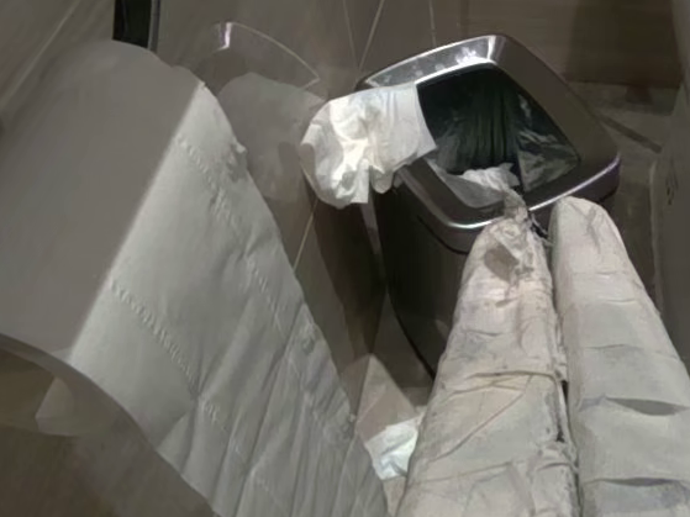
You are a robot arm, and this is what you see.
In terms of distance from the camera, does the toilet-paper roll near [96, 227] exceed the surface at [563, 126]?
a: Yes
b: No
b: No
Which is nearer in depth, the surface at [240, 275] or the surface at [30, 406]?
a: the surface at [240, 275]
b: the surface at [30, 406]
b: the surface at [30, 406]
What distance separates the surface at [626, 100] from the toilet-paper roll near [96, 227]?
a: 39.5 inches
b: 76.4 inches
c: 147.8 inches
a: 39.5 inches
